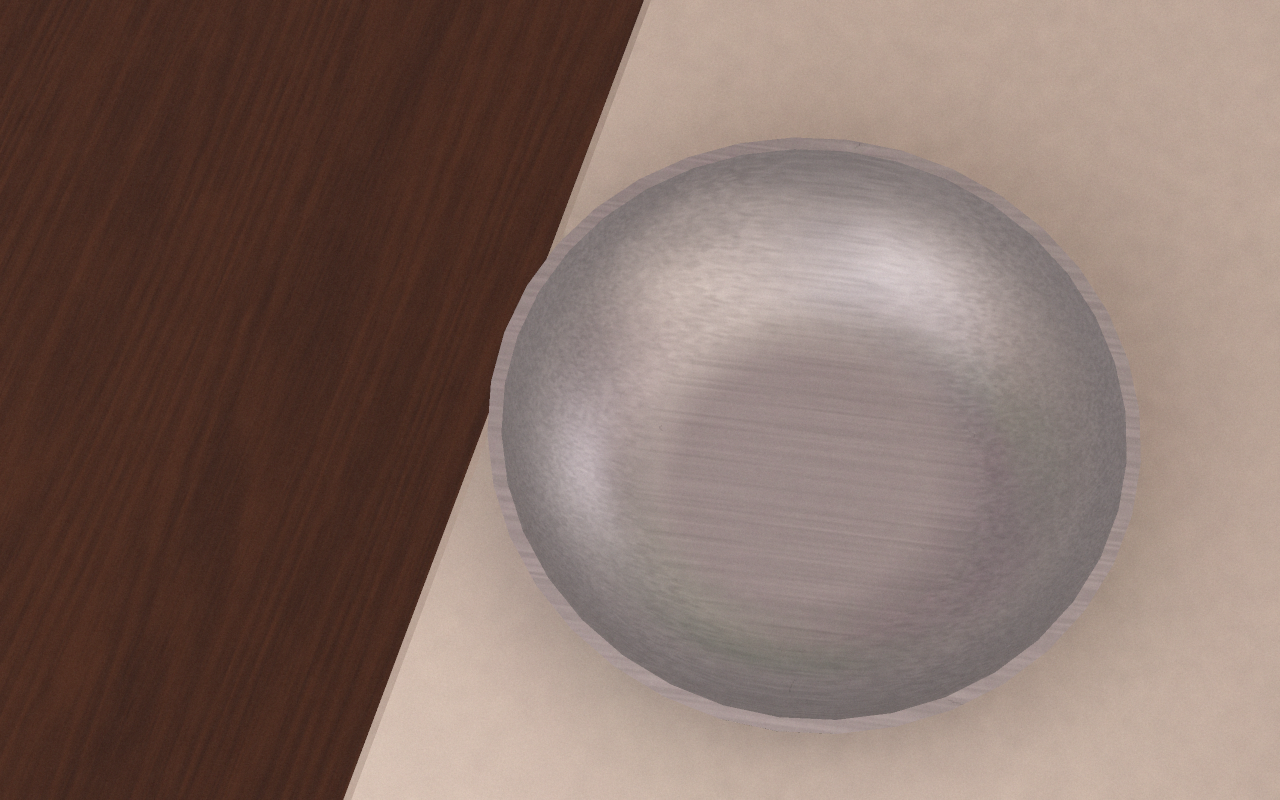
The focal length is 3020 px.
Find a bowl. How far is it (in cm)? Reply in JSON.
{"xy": [814, 435], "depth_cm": 67.5}
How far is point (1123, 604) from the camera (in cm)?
66.3
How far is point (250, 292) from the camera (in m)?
1.442
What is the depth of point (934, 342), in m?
0.681
